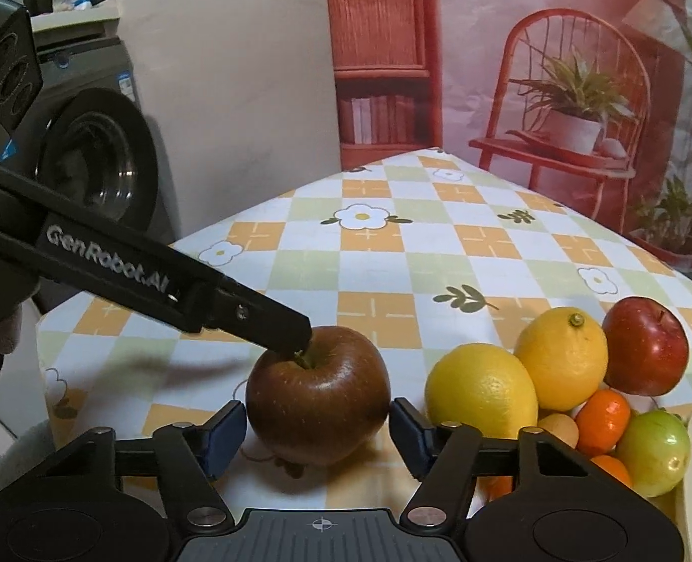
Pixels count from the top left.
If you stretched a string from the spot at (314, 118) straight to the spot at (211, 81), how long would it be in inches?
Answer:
13.2 inches
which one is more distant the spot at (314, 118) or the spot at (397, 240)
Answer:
The spot at (314, 118)
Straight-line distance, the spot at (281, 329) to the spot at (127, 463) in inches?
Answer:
2.7 inches
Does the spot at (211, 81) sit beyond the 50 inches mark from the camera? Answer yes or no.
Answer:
No
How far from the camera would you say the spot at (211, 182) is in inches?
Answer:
45.3 inches
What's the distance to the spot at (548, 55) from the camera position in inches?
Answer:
23.1 inches
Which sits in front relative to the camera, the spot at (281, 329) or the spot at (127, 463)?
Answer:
The spot at (127, 463)
